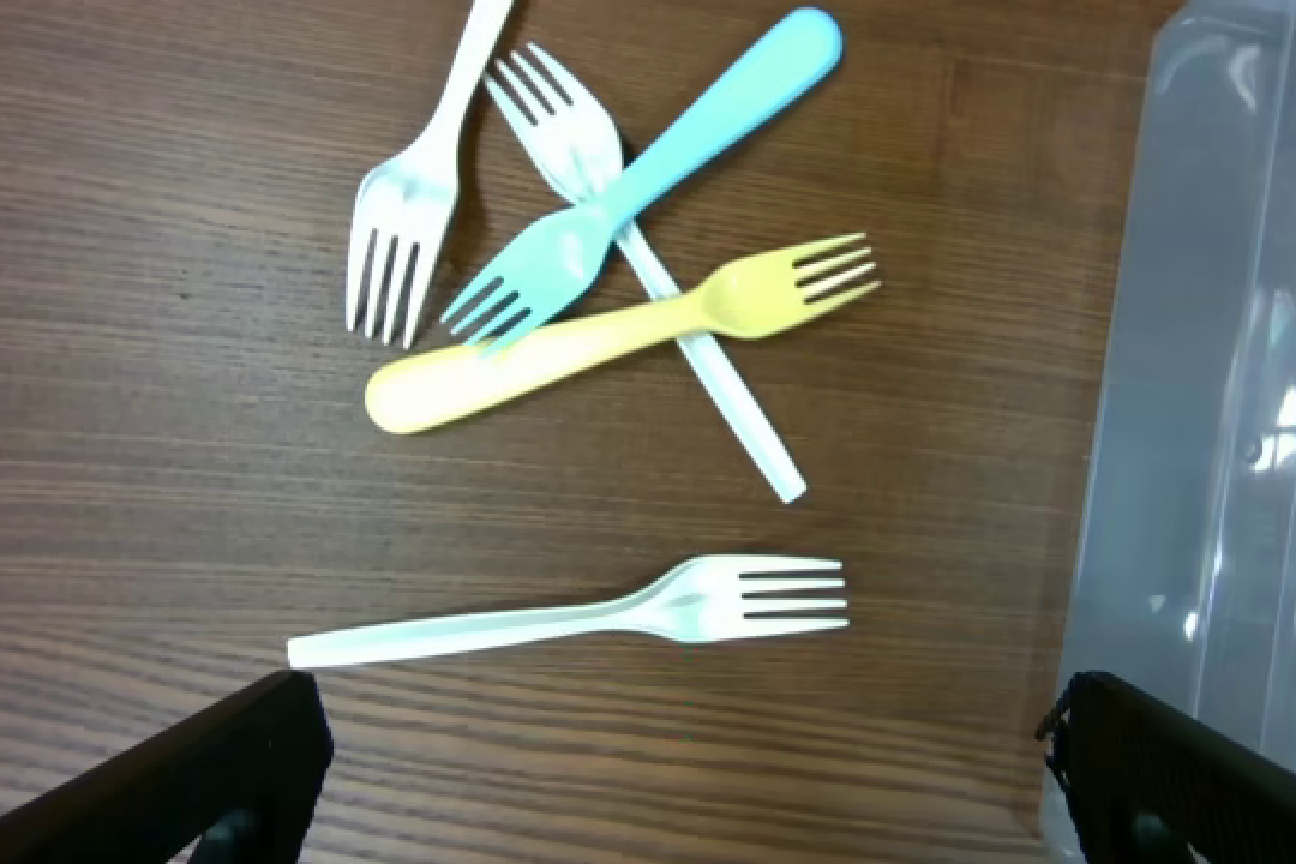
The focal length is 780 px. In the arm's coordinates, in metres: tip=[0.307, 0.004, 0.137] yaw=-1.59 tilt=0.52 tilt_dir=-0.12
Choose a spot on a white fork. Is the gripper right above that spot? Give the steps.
White fork: pixel (694, 608)
Going straight down, the gripper lands at: (667, 572)
Offset right in the image ≈ 0.008 m
Offset up in the image ≈ -0.011 m
Image right, in the arm's axes = (cos(yaw), sin(yaw)) = (cos(-1.59), sin(-1.59)) = (-0.019, -1.000)
Image up, in the arm's axes = (-sin(yaw), cos(yaw)) = (1.000, -0.019)
Move = offset right × image right + offset up × image up = 0.008 × (-0.019, -1.000) + (-0.011) × (1.000, -0.019) = (-0.011, -0.008) m
Target = tip + move = (0.307, 0.004) + (-0.011, -0.008) = (0.296, -0.004) m
Distance to move = √((-0.011)² + (-0.008)²) = 0.014 m
Lined up (within 0.02 m)? 0.014 < 0.02, so yes
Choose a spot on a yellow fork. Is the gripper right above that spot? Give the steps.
Yellow fork: pixel (435, 387)
Going straight down, the gripper lands at: (667, 572)
Offset right in the image ≈ -0.071 m
Offset up in the image ≈ 0.056 m
Image right, in the arm's axes = (cos(yaw), sin(yaw)) = (cos(-1.59), sin(-1.59)) = (-0.019, -1.000)
Image up, in the arm's axes = (-sin(yaw), cos(yaw)) = (1.000, -0.019)
Move = offset right × image right + offset up × image up = -0.071 × (-0.019, -1.000) + 0.056 × (1.000, -0.019) = (0.057, 0.070) m
Target = tip + move = (0.307, 0.004) + (0.057, 0.070) = (0.364, 0.074) m
Distance to move = √(0.057² + 0.070²) = 0.090 m
Lined up (within 0.02 m)? 0.090 ≥ 0.02, so no
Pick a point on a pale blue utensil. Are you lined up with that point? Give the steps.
Pale blue utensil: pixel (541, 274)
Going straight down, the gripper lands at: (667, 572)
Offset right in the image ≈ -0.040 m
Offset up in the image ≈ 0.089 m
Image right, in the arm's axes = (cos(yaw), sin(yaw)) = (cos(-1.59), sin(-1.59)) = (-0.019, -1.000)
Image up, in the arm's axes = (-sin(yaw), cos(yaw)) = (1.000, -0.019)
Move = offset right × image right + offset up × image up = -0.040 × (-0.019, -1.000) + 0.089 × (1.000, -0.019) = (0.090, 0.038) m
Target = tip + move = (0.307, 0.004) + (0.090, 0.038) = (0.397, 0.042) m
Distance to move = √(0.090² + 0.038²) = 0.098 m
Lined up (within 0.02 m)? 0.098 ≥ 0.02, so no
